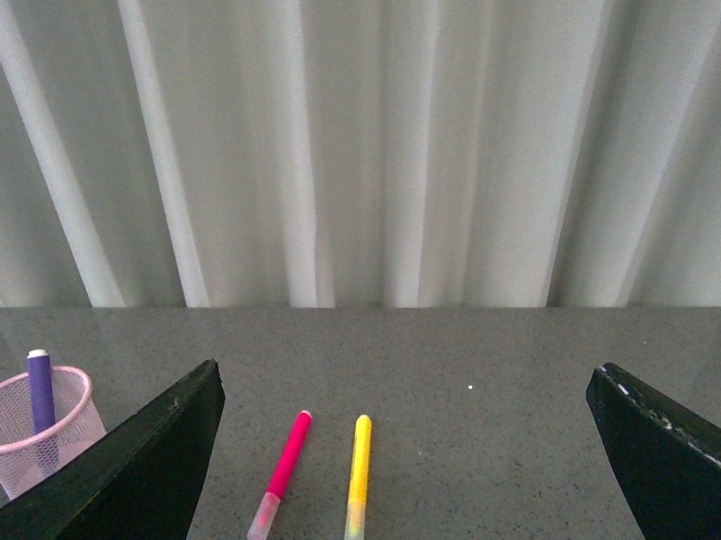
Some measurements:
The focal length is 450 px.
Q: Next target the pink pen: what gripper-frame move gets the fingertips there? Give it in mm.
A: 86 mm left, 279 mm down and 137 mm forward
